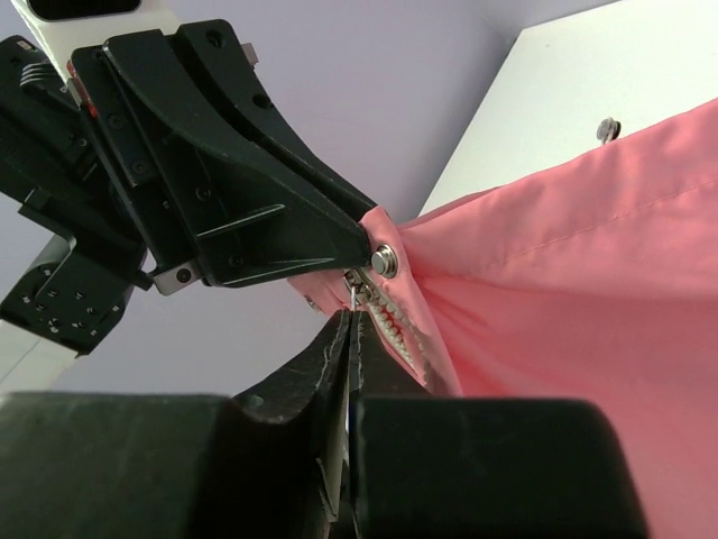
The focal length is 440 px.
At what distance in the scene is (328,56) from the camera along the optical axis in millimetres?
663

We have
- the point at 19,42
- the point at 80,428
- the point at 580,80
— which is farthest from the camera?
the point at 580,80

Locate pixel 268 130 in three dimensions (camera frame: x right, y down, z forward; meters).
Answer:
(-0.033, -0.045, 0.146)

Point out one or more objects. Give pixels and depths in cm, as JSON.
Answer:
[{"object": "silver snap", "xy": [385, 261], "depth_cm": 12.8}, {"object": "zipper teeth", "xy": [390, 327], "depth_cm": 14.2}]

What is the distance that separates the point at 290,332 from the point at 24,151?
1.946ft

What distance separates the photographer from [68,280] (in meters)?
0.248

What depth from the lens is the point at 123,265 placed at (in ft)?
0.835

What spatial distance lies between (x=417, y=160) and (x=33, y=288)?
2.032ft

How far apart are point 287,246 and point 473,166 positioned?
1.874 feet

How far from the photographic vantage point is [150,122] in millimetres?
156

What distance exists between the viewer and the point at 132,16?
0.508 ft

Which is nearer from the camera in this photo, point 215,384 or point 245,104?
point 245,104

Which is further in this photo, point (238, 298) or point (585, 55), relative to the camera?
point (238, 298)

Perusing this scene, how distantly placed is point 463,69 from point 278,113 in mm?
684

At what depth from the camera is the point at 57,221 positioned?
230mm

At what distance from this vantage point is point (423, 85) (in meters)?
0.730

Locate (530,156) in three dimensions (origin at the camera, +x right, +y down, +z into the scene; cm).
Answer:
(21.1, -14.5, 57.5)

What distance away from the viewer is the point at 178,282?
17.6 centimetres
